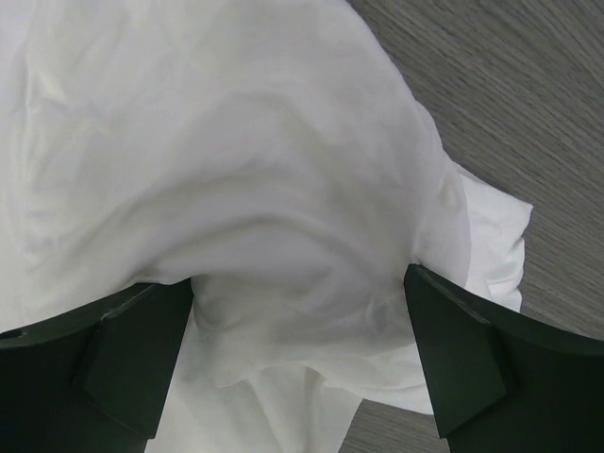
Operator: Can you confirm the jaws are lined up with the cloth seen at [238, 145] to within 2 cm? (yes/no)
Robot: no
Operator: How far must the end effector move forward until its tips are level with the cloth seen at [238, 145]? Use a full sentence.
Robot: For the fingertips to be even with the cloth seen at [238, 145], the arm must advance 2.4 cm.
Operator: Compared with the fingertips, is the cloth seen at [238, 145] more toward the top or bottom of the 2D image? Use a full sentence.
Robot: The cloth seen at [238, 145] is nearer the top of the 2D image than the fingertips.
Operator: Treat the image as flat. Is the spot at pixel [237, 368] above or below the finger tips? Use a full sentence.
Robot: In the image, the spot at pixel [237, 368] is below the finger tips.
